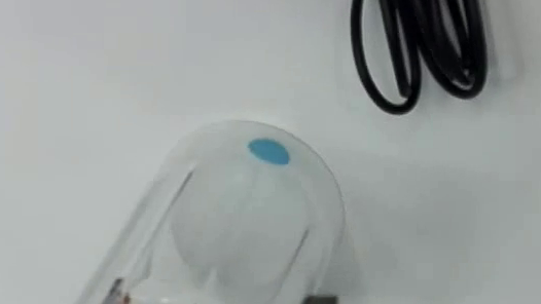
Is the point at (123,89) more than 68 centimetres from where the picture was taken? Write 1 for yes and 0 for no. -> 0
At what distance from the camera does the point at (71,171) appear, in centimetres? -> 39.8 centimetres
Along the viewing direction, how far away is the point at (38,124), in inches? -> 15.4 inches
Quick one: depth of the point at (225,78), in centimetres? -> 36.0 centimetres
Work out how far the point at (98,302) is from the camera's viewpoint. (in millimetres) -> 261 millimetres
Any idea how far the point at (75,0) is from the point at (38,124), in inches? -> 2.6 inches
